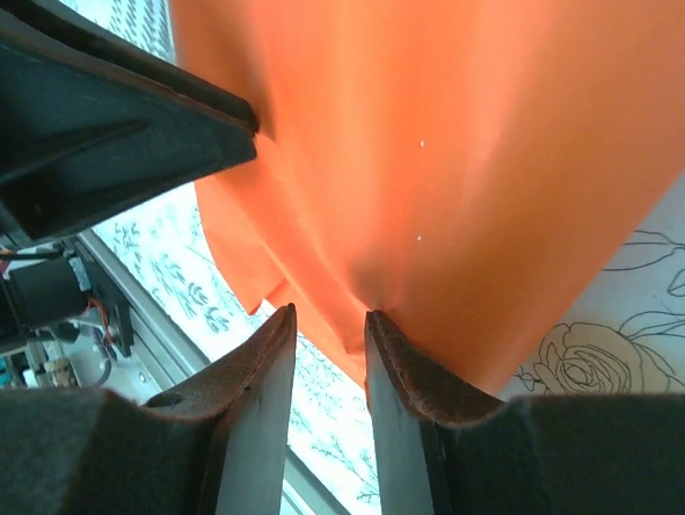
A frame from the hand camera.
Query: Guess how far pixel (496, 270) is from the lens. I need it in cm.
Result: It's 11.4 cm away.
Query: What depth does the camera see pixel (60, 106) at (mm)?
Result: The depth is 135 mm.
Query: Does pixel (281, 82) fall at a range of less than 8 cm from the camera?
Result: No
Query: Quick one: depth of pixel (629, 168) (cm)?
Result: Somewhere near 8.7 cm.
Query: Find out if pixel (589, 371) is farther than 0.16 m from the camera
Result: No
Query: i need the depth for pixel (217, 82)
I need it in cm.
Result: Close to 17.5 cm.
